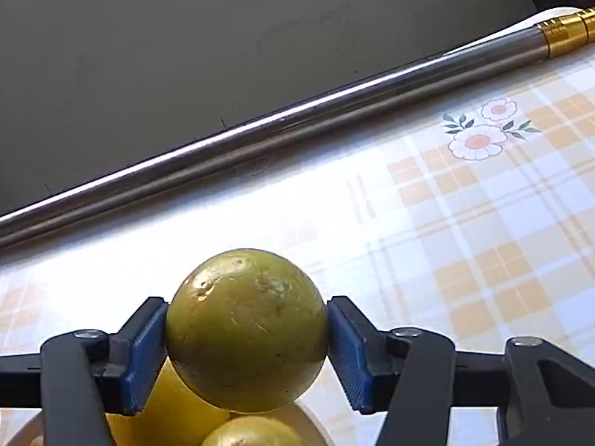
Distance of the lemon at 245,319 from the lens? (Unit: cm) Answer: Maybe 11.8 cm.
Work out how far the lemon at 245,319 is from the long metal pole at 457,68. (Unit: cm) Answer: About 34.1 cm.
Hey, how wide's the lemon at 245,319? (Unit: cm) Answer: roughly 3.8 cm
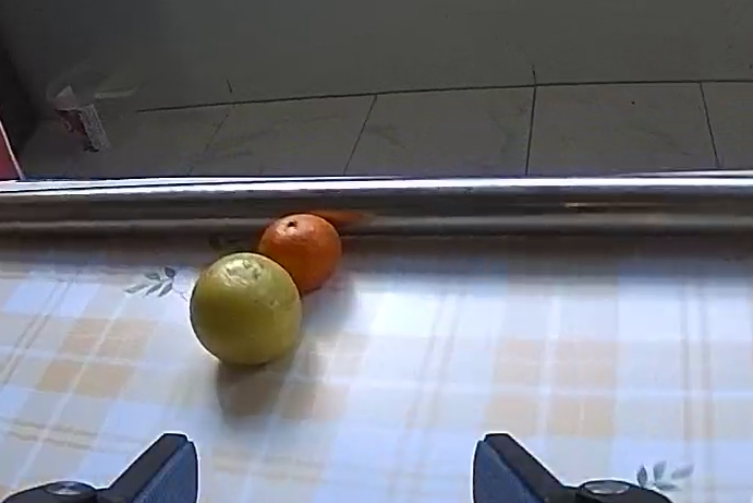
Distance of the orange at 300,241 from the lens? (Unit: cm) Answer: Maybe 36.6 cm.
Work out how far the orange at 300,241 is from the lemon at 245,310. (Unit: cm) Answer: About 5.0 cm.
